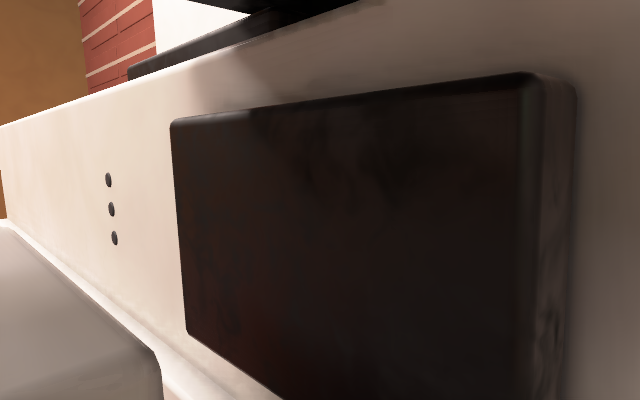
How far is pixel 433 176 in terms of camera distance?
0.189 metres

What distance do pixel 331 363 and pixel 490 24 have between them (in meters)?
0.214

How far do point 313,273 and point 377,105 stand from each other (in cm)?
11.3

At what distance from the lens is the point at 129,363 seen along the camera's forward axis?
0.099 meters

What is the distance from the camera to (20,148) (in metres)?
1.279

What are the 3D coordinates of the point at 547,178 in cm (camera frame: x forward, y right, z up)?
(16.8, 9.3, 0.9)

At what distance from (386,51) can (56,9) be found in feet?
18.497

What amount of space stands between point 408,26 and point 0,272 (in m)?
0.241

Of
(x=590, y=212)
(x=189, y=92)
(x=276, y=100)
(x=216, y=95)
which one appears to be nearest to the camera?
(x=590, y=212)

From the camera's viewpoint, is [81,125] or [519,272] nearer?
[519,272]

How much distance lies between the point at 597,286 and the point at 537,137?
84 mm

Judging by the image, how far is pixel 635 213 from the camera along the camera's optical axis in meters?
0.177

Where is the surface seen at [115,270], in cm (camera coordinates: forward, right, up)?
(72.4, -36.1, -12.5)

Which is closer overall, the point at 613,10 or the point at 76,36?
the point at 613,10

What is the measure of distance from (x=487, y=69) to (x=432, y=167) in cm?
6.9

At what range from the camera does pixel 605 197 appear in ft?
0.604

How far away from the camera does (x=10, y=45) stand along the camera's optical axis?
4.328 m

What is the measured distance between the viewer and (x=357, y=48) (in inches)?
10.83

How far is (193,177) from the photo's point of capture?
1.184ft

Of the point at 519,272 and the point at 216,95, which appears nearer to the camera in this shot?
the point at 519,272

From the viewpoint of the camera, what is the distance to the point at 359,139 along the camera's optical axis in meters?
0.219

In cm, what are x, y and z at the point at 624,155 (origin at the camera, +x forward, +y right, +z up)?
(17.7, 13.2, 1.9)

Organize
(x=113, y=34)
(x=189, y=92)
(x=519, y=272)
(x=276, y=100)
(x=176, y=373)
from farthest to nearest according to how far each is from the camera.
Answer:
(x=113, y=34) → (x=176, y=373) → (x=189, y=92) → (x=276, y=100) → (x=519, y=272)
